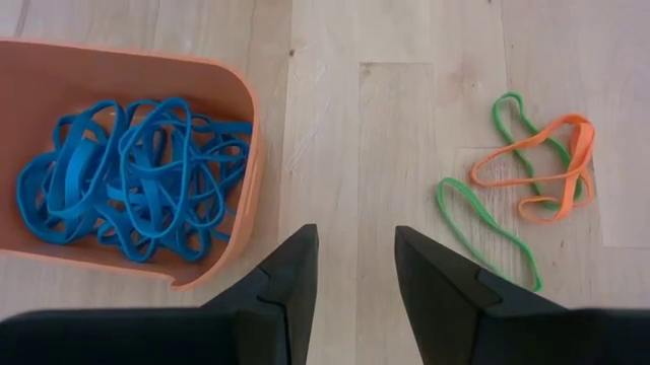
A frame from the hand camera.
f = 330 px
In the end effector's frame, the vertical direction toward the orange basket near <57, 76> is up.
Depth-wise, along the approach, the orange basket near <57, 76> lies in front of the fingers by 9 cm.
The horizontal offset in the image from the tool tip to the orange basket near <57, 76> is 16 cm to the left.
